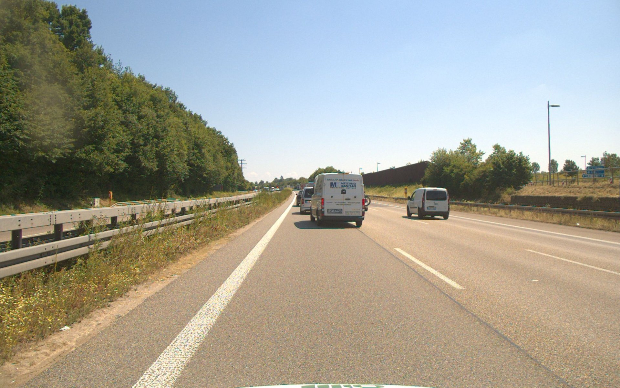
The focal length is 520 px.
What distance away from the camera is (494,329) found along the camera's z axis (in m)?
5.97

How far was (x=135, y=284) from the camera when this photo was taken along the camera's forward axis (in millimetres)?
8588

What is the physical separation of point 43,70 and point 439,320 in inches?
2050

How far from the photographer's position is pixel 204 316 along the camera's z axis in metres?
6.51

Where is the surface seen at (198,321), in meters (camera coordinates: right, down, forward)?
(-1.39, 1.49, 6.25)

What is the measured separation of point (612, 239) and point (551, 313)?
43.9ft

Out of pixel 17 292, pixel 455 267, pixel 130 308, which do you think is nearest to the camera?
pixel 17 292

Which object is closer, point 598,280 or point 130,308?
point 130,308

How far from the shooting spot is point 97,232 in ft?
32.1

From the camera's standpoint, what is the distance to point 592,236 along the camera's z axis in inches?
752

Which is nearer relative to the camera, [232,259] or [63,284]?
[63,284]

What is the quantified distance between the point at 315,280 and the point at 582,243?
1087 cm

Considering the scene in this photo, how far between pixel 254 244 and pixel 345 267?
5.16 m

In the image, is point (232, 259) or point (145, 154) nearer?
point (232, 259)

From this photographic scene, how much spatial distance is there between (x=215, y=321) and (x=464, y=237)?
45.4 feet

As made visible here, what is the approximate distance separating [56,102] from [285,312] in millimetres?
50135

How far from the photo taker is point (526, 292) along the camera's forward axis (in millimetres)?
8340

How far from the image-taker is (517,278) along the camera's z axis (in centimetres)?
956

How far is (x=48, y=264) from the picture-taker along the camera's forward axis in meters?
7.66

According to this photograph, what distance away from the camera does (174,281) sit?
927 cm

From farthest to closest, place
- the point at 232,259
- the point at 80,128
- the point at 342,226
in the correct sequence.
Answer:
the point at 80,128, the point at 342,226, the point at 232,259

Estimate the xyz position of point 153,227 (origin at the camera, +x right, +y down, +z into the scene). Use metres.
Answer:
(-4.05, 0.87, 13.04)

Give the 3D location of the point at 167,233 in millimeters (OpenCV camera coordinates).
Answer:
(-3574, 976, 12641)
